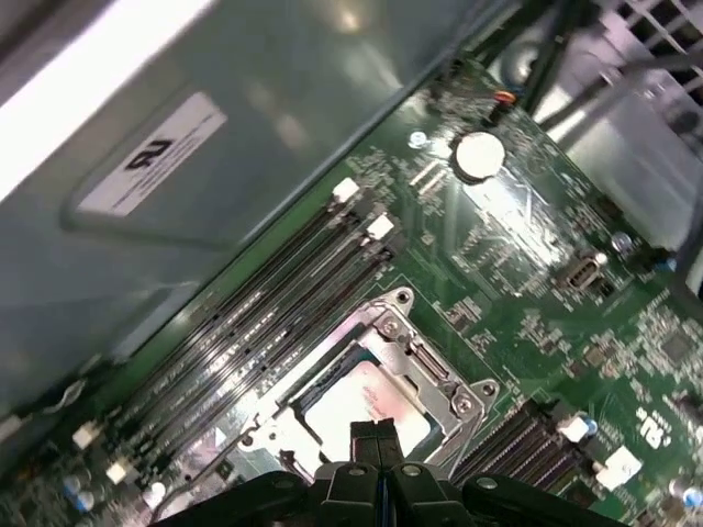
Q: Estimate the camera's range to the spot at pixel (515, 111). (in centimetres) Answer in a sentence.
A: The spot at pixel (515, 111) sits about 19.2 cm away.
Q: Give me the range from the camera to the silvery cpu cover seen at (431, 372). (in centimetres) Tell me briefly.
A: 18.7 cm or so.
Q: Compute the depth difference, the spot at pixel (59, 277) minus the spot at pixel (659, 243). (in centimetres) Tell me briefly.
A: -11.3 cm, approximately.
